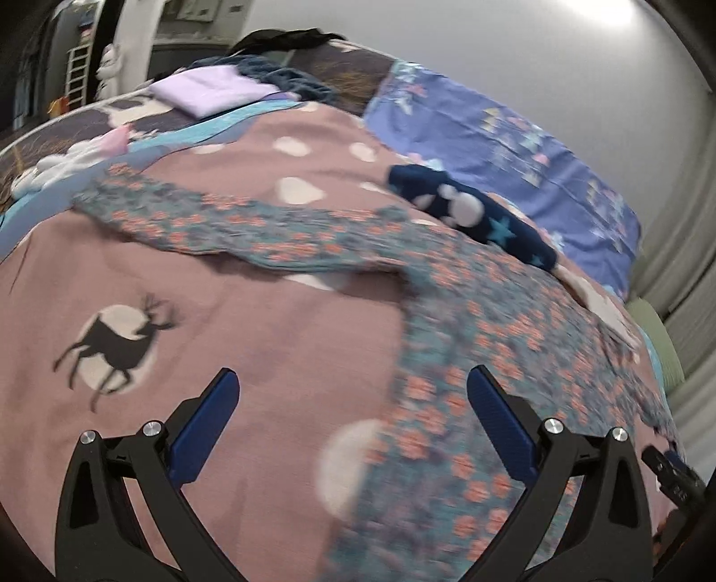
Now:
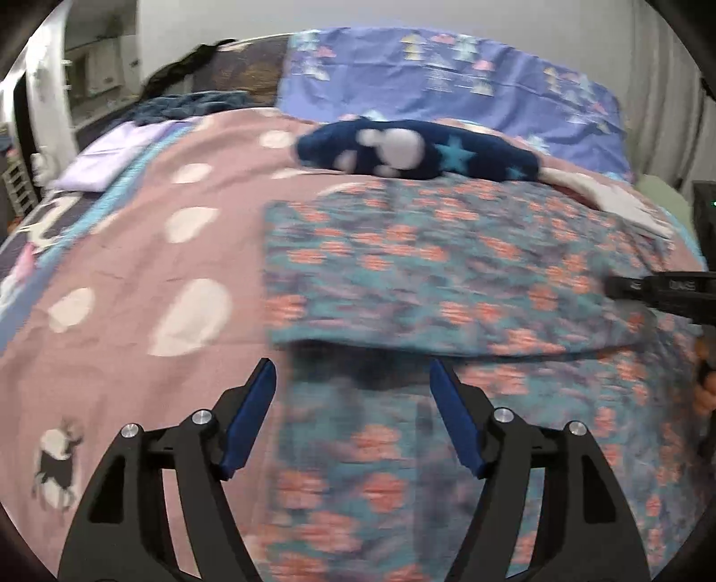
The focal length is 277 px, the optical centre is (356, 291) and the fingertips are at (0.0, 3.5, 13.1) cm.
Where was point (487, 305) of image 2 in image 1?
[501, 345]
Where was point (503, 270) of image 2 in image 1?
[516, 320]
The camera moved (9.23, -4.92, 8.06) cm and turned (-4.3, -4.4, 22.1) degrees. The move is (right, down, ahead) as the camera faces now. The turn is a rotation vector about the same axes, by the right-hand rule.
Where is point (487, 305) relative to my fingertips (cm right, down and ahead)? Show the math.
Match in image 1: (501, 345)
Lens distortion: too large to triangulate
Depth ~ 16.3 cm
Right of the camera ~ 8.4 cm
Down from the camera ~ 0.9 cm
Offset = (right, down, depth) - fingertips = (8.4, 0.9, 16.3) - (0.0, 3.5, 13.1) = (8.4, -2.6, 3.2) cm
If I closed now, would that point be between the fingertips? no
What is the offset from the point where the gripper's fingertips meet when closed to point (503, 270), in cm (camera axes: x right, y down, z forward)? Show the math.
Match in image 1: (516, 320)
Lens distortion: too large to triangulate
Depth ~ 18.7 cm
Right of the camera ~ 11.1 cm
Down from the camera ~ -1.6 cm
Offset = (right, down, depth) - fingertips = (11.1, -1.6, 18.7) - (0.0, 3.5, 13.1) = (11.1, -5.1, 5.6) cm
If I closed now, would that point be between the fingertips? no
